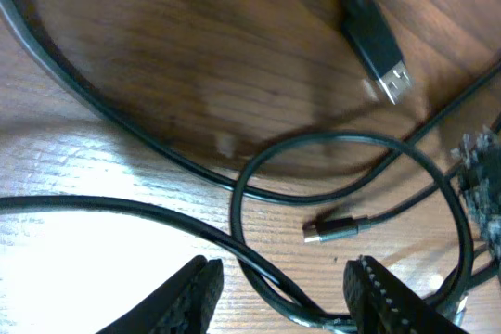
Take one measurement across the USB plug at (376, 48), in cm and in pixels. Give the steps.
Real span ≈ 1.6 cm
Endpoints: (359, 57), (395, 39)
Span in pixels = √((395 - 359)² + (57 - 39)²) = 40 px
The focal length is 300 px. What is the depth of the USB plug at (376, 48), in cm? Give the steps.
Distance from the camera = focal length · real span / span in pixels = 300 · 1.6 / 40 = 12.0 cm
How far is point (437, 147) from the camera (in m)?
0.15
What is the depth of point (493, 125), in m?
0.16
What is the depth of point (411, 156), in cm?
13.0
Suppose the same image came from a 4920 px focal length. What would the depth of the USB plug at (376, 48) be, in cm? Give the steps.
Distance from the camera = focal length · real span / span in pixels = 4920 · 1.6 / 40 = 196.8 cm
